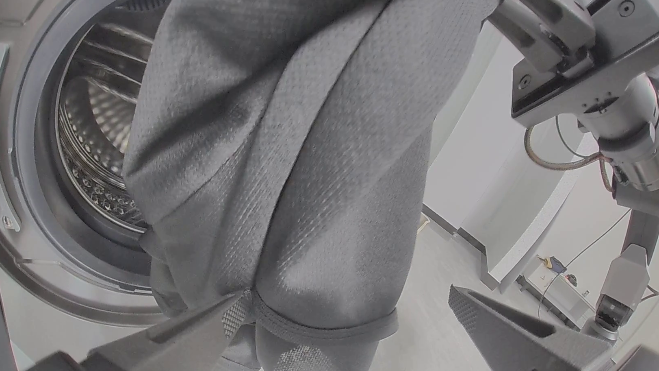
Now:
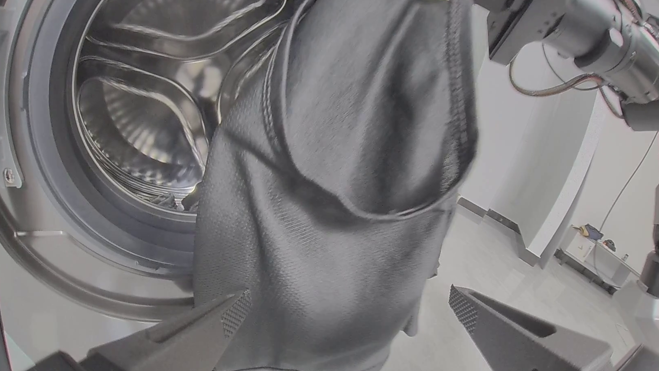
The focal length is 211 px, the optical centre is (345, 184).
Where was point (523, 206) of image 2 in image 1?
[492, 230]
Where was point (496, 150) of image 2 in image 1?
[475, 172]
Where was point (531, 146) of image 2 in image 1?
[510, 174]
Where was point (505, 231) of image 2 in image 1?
[472, 251]
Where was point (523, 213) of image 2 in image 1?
[491, 237]
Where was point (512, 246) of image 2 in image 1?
[476, 267]
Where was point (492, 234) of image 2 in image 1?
[457, 253]
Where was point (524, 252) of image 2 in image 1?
[486, 275]
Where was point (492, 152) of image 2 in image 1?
[471, 174]
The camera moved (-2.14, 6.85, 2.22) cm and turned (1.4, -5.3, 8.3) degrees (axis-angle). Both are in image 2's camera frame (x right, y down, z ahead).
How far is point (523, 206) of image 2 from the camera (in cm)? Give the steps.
In image 1: (492, 230)
Lens distortion: too large to triangulate
Depth by eye ≈ 194.4 cm
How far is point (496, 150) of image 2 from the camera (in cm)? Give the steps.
In image 1: (475, 172)
Lens distortion: too large to triangulate
Depth by eye ≈ 197.9 cm
